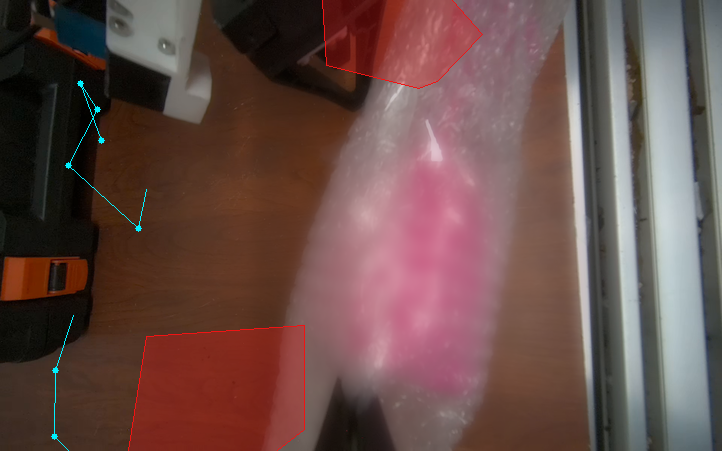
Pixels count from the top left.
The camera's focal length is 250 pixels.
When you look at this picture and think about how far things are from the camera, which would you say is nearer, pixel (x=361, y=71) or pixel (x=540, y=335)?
Pixel (x=361, y=71).
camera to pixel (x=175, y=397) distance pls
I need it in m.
0.242 m.
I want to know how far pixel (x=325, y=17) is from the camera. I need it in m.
0.107 m.
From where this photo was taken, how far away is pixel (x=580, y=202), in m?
0.170 m.
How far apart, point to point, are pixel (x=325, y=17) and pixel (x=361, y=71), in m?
0.030 m.
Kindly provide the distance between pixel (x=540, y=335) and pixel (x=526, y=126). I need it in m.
0.135 m.
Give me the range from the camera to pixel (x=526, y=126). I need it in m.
0.177 m.
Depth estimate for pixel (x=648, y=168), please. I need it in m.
0.161 m.
